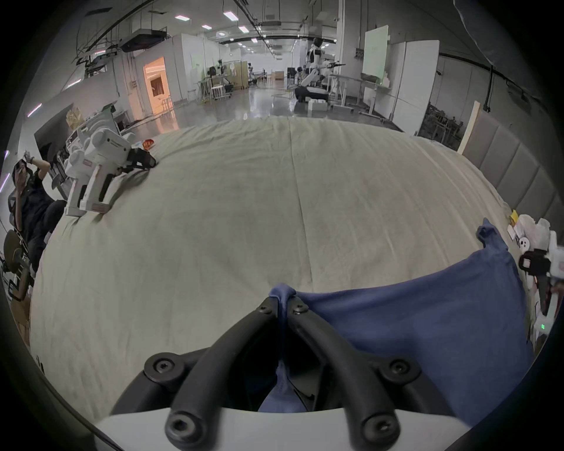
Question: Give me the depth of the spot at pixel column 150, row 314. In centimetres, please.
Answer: The spot at pixel column 150, row 314 sits about 13.3 cm away.

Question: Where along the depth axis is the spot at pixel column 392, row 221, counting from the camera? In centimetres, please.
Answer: Approximately 22.0 cm.

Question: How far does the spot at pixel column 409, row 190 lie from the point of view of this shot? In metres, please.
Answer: Approximately 0.272 m.

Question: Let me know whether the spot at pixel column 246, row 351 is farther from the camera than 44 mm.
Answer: Yes

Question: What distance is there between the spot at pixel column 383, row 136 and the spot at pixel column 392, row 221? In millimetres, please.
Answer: About 437 mm apart.

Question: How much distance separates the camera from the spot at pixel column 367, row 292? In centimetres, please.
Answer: Roughly 14.6 cm.

